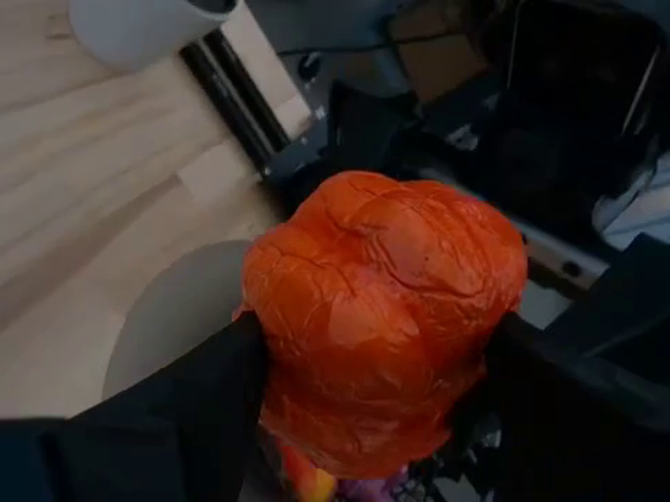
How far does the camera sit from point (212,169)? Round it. 21 inches
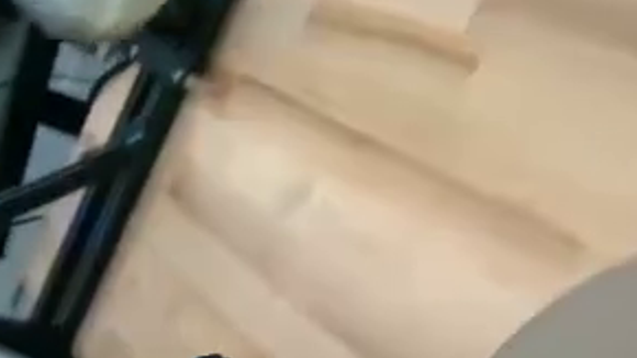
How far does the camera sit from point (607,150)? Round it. 16 inches
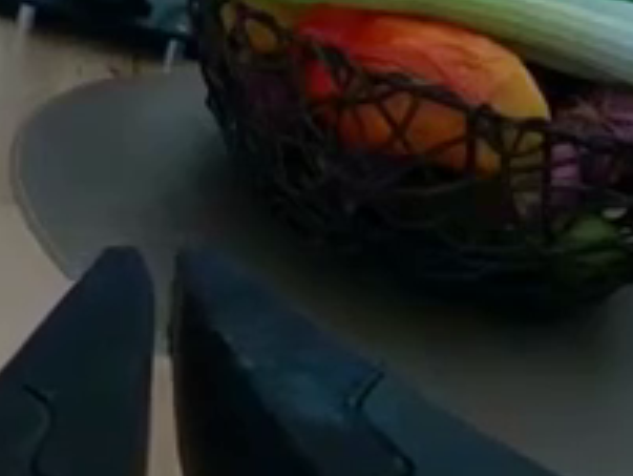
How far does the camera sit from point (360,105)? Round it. 18 inches
